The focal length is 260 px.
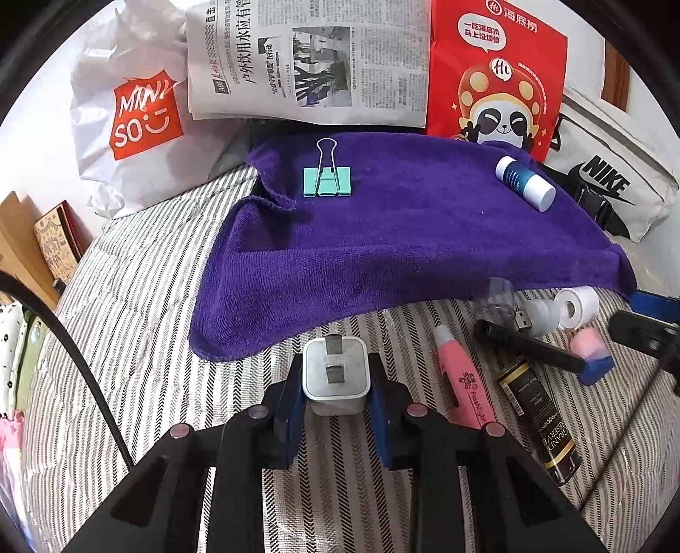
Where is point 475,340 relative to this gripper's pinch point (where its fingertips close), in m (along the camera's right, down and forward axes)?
(0.080, -0.009, 0.000)

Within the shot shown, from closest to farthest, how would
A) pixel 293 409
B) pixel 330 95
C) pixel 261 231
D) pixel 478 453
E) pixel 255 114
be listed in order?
pixel 478 453, pixel 293 409, pixel 261 231, pixel 255 114, pixel 330 95

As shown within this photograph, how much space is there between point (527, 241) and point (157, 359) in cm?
29.7

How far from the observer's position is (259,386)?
12.1 cm

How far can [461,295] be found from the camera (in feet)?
0.47

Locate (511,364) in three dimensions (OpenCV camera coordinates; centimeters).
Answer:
(9.6, 3.8, 11.6)

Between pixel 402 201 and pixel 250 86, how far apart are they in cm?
17.8

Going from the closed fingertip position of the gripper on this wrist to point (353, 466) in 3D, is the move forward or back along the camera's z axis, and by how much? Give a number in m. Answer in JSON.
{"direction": "back", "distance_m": 0.034}

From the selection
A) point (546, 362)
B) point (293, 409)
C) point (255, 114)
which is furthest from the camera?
point (255, 114)

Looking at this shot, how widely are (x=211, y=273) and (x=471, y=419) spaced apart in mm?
152

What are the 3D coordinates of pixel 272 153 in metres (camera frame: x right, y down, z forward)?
(-0.060, -0.135, 0.217)

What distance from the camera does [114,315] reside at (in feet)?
0.49

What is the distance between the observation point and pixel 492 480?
4.4 cm

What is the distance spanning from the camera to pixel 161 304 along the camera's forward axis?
155mm

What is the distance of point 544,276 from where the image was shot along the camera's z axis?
0.14 metres

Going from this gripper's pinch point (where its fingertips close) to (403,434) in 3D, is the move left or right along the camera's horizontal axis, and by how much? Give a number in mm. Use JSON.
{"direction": "right", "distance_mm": 21}

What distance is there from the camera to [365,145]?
0.25 metres

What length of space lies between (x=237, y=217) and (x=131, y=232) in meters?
0.18

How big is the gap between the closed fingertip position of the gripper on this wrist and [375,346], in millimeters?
22

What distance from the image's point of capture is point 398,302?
0.15 meters

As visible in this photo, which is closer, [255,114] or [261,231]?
[261,231]

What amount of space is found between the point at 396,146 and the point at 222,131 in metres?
0.20

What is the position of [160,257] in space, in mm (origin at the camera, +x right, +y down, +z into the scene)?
(-150, -32, 186)

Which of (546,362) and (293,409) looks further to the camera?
(546,362)

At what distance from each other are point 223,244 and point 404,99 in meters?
0.26

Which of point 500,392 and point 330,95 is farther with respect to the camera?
point 330,95

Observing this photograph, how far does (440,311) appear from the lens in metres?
0.14
